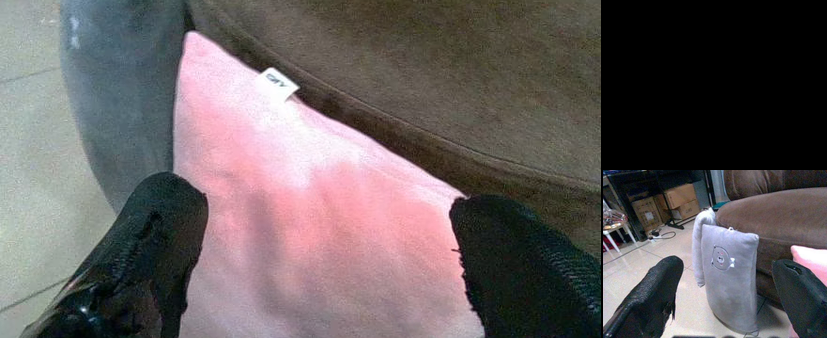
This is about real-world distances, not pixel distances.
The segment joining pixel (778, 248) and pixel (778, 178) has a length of 560 millimeters.
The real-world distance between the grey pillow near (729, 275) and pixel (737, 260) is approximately 62 millimeters.
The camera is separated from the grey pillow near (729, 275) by 454 millimeters.
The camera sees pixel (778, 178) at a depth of 793 millimeters.
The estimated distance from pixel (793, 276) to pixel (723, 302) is 482 millimeters.
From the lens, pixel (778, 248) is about 441 millimeters away.
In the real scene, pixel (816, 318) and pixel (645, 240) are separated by 1879 millimeters, point to point.
